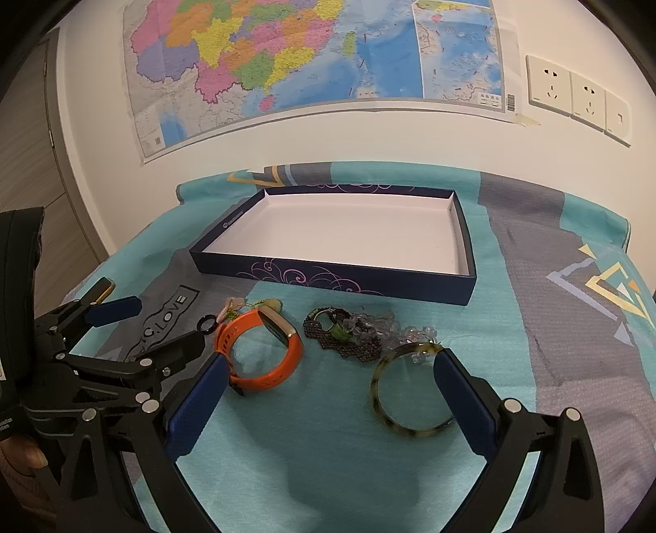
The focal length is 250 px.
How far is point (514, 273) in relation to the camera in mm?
206

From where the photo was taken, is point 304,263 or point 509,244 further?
point 509,244

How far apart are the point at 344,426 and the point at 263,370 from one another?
72 millimetres

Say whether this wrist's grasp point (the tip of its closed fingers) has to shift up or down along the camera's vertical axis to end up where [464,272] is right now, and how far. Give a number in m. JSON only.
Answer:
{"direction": "up", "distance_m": 0.046}

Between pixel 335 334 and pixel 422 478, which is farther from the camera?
pixel 335 334

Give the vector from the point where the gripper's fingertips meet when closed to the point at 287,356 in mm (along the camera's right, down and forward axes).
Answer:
(-29, 12, 30)

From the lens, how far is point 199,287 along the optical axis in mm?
257

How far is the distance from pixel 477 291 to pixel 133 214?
1.109m

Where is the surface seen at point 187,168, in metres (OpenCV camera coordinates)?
(-0.370, -0.299, 0.527)

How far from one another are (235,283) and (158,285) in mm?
125

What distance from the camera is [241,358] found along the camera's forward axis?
0.595 feet

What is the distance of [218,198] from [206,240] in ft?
0.909

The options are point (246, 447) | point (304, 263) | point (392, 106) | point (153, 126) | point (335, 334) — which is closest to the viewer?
point (246, 447)

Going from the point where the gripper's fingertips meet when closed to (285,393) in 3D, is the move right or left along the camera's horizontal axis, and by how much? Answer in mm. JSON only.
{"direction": "left", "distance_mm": 31}

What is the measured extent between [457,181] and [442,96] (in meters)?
0.142

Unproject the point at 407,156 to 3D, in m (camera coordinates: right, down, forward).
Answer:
(0.127, -0.210, 0.362)

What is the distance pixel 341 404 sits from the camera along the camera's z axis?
0.478 ft

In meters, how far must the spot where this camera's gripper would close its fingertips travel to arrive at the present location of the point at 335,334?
0.048

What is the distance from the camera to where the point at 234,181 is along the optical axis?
482 millimetres

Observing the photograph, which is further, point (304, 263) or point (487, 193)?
point (487, 193)

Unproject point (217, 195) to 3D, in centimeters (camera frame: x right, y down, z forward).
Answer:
(-25.9, -20.4, 51.3)

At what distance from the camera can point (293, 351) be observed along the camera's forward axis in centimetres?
16.2

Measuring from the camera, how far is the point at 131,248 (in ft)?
1.268

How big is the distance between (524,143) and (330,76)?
0.334m

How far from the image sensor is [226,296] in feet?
0.787

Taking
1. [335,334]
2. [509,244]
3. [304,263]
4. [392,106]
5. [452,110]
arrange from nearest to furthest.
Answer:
[335,334], [304,263], [509,244], [452,110], [392,106]

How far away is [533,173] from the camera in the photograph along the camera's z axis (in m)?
0.284
